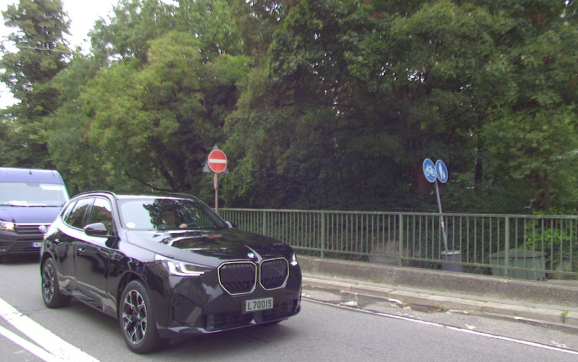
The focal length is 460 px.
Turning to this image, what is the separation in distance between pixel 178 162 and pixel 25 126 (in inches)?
880

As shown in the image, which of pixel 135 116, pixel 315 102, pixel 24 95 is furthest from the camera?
pixel 24 95

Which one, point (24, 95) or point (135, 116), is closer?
point (135, 116)

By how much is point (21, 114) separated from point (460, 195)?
42.1 m

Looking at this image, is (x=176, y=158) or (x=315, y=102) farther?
(x=176, y=158)

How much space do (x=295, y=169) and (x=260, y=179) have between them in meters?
1.57

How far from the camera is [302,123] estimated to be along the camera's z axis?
17656 millimetres

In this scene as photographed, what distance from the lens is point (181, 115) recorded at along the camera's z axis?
71.6 feet

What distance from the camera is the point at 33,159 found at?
41.5 metres

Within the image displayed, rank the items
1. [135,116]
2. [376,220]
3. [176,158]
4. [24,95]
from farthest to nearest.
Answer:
1. [24,95]
2. [176,158]
3. [135,116]
4. [376,220]

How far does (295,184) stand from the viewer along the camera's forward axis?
19431 millimetres

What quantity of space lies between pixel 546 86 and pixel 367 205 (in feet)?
21.4

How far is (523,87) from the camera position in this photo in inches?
446

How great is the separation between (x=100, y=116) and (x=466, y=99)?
50.5 ft

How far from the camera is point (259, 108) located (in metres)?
13.2

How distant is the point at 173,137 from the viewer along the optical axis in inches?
895

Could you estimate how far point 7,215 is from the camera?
11511 millimetres

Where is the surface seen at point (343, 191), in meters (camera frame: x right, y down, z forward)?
(2.05, 0.38, 17.01)

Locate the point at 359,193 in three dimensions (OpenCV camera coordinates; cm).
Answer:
(261, 47, 1677)

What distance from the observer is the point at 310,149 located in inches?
708

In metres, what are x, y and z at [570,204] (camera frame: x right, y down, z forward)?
(7.66, 0.62, 12.33)

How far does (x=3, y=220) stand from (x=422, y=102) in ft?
43.3

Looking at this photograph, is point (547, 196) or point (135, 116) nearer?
point (547, 196)
